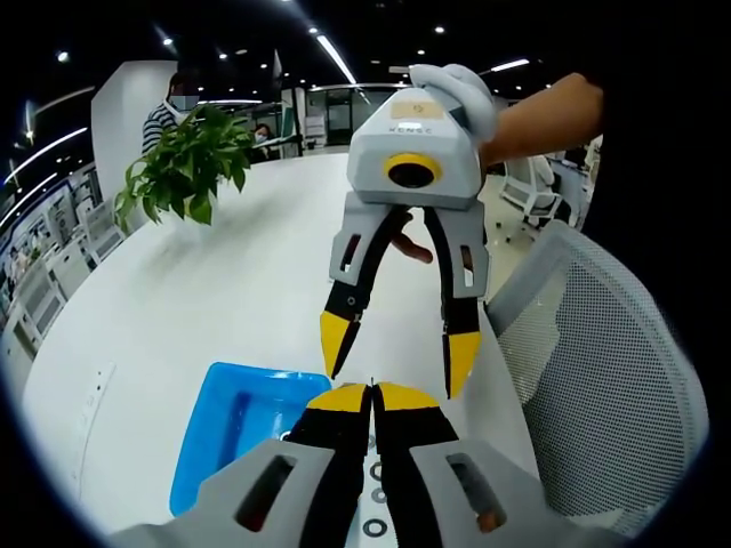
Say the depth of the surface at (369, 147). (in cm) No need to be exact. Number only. 10
